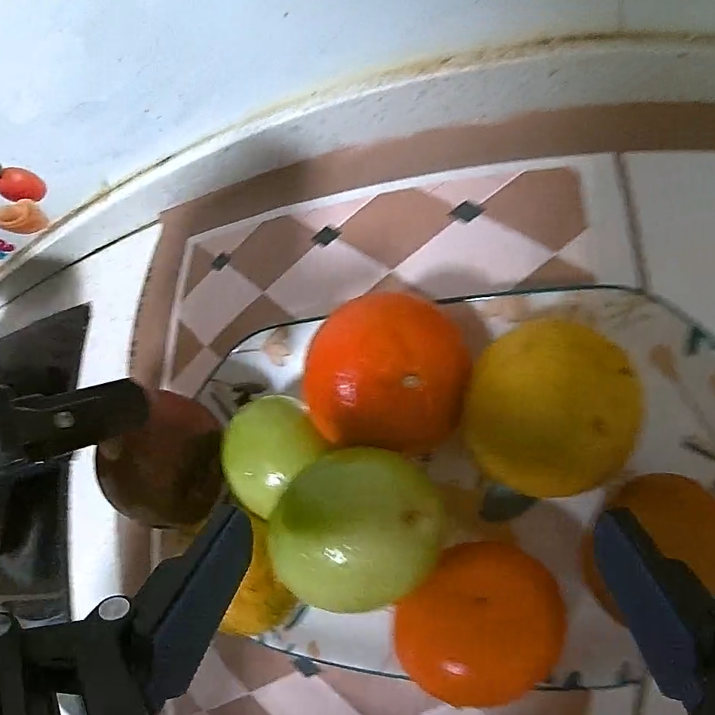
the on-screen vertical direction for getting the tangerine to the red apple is up
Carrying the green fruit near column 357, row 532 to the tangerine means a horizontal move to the right in the frame.
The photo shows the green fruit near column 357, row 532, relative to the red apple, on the right.
